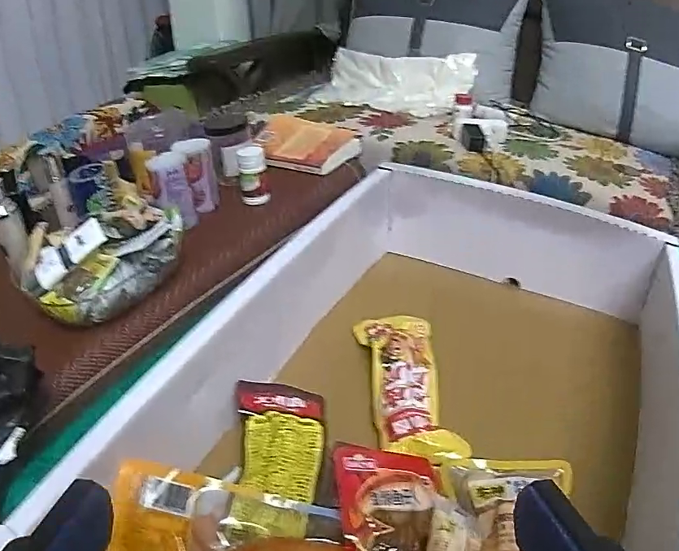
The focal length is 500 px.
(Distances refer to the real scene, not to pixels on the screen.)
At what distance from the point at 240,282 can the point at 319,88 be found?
994 millimetres

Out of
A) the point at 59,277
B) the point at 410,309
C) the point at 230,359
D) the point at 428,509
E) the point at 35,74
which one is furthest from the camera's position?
the point at 35,74

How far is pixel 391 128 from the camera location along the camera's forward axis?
3.821ft

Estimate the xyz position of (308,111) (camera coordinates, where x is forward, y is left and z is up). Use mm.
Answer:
(1315, 79, 447)

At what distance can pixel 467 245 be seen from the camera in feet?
1.655

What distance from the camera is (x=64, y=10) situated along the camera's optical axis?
7.467 ft

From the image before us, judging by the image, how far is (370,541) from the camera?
0.774ft

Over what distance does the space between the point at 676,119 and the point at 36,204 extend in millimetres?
1436

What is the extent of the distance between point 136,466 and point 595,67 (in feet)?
4.497

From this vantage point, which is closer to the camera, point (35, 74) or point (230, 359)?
point (230, 359)

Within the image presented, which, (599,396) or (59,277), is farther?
(59,277)

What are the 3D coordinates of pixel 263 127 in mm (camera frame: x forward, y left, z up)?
(1055, 160, 324)

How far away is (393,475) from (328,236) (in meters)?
0.218

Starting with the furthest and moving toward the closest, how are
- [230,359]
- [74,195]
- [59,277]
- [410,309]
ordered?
[74,195], [59,277], [410,309], [230,359]

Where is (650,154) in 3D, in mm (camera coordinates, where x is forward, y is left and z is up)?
(1108, -812, 343)

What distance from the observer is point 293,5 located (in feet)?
5.308

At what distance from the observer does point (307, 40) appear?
1629 millimetres

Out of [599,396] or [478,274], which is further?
[478,274]

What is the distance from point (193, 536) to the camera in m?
0.242

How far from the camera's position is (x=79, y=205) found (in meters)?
0.767

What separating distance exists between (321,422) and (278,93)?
1330 millimetres

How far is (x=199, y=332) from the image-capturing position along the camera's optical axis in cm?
31.1

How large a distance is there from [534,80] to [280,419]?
1310 millimetres
